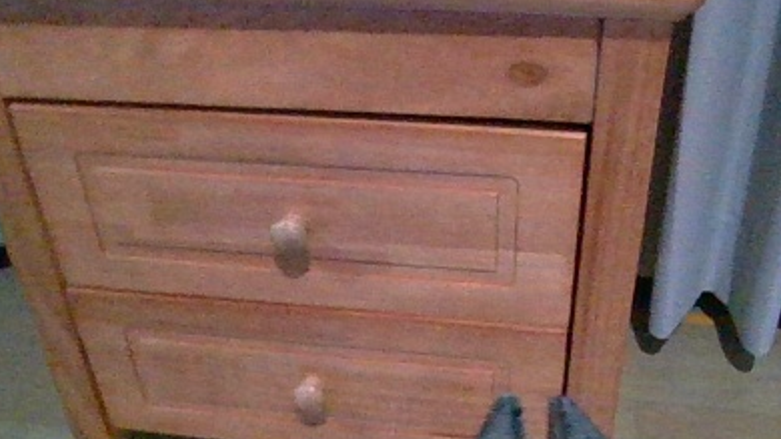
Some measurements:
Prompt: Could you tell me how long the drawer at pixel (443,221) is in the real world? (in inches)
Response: 14.9 inches

